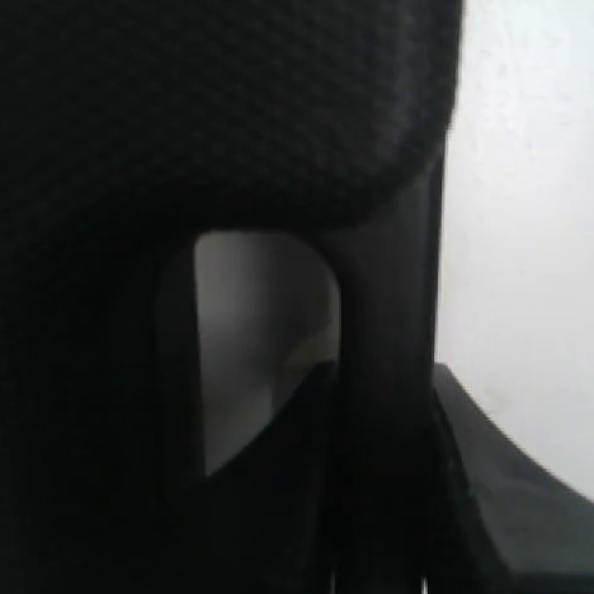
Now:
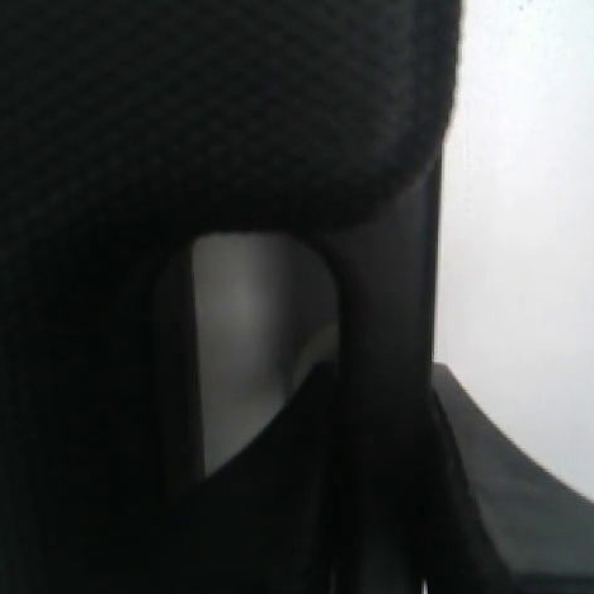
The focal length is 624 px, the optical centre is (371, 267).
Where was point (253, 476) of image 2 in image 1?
on the gripper
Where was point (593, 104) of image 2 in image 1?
out of view
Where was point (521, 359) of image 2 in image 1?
out of view
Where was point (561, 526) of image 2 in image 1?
on the gripper
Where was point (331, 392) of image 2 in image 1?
on the gripper
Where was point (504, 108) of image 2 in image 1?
out of view
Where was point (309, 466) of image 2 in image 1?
on the gripper
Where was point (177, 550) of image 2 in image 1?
on the gripper
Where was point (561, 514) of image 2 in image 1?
on the gripper
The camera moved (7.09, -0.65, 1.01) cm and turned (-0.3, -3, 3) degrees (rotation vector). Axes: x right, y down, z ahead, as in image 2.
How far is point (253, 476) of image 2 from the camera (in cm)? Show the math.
In image 1: it moves with the camera, so can't triangulate
Depth by eye ≈ 7.6 cm
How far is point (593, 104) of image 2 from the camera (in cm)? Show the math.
In image 1: out of view, so can't triangulate
Depth by eye ≈ 12.2 cm
